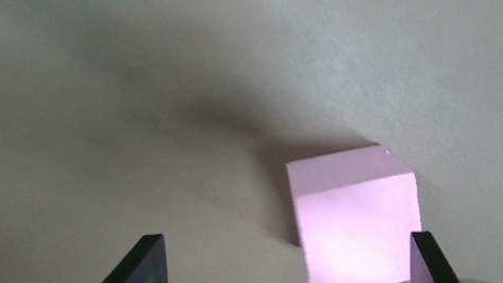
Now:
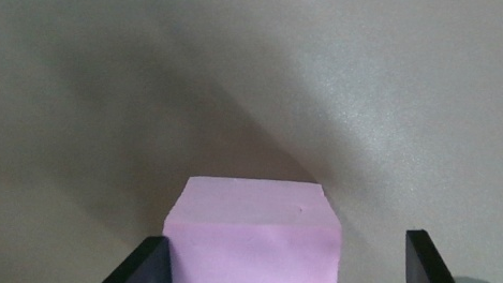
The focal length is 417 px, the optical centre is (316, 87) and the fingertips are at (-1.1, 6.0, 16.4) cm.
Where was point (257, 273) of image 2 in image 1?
[366, 216]
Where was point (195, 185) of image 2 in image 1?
[295, 168]
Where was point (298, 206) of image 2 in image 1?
[376, 164]
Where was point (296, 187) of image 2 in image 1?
[366, 151]
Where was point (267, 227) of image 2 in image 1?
[363, 184]
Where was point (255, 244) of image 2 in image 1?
[360, 197]
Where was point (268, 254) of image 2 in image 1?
[370, 202]
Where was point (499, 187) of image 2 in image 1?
out of view
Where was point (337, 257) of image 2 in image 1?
[415, 192]
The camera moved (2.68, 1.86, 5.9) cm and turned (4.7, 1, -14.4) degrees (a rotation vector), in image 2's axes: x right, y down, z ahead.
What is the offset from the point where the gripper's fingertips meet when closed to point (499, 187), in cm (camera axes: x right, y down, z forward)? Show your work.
In image 1: out of view, so can't triangulate
Estimated depth ≈ 21.5 cm
Right of the camera = (x - centre x) * depth / focal length = (499 - 316) * 21.5 / 417 = 9.4 cm
Down from the camera = (y - centre y) * depth / focal length = (187 - 87) * 21.5 / 417 = 5.2 cm
From the fingertips = (right, down, depth) - fingertips = (9.4, 5.2, 21.5) - (-1.1, 6.0, 16.4) = (10.5, -0.8, 5.1) cm
Between the fingers? no
